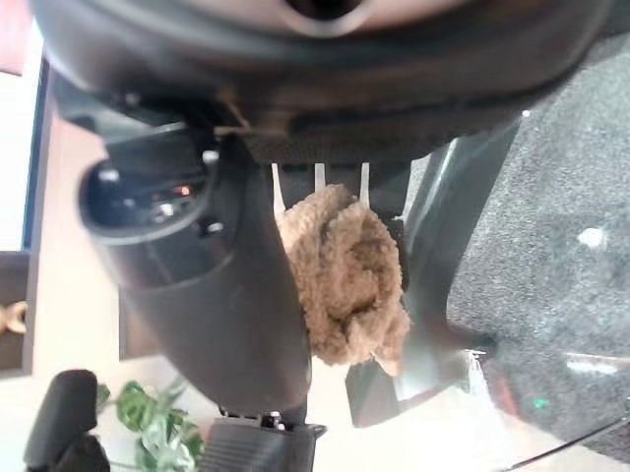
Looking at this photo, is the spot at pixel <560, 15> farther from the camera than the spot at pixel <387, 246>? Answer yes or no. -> No.
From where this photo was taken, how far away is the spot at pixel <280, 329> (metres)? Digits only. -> 0.080
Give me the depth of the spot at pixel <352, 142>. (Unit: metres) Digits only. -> 0.068
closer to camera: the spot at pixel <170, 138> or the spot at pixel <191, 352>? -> spot at pixel <170, 138>
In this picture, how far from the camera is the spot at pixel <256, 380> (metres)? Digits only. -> 0.087
